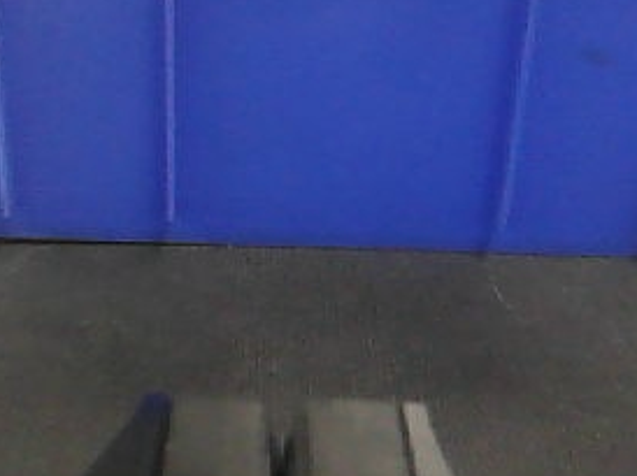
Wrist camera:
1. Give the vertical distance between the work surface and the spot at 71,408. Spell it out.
zero centimetres
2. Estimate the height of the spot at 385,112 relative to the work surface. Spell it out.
six centimetres
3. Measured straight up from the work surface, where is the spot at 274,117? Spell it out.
six centimetres
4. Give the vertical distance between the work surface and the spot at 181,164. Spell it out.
four centimetres
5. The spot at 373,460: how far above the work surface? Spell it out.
fifteen centimetres
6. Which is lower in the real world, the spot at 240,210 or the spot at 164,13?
the spot at 240,210
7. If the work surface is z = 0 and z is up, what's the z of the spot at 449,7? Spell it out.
eleven centimetres
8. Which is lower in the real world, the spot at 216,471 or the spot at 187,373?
the spot at 187,373
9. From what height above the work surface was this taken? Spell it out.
twenty-one centimetres
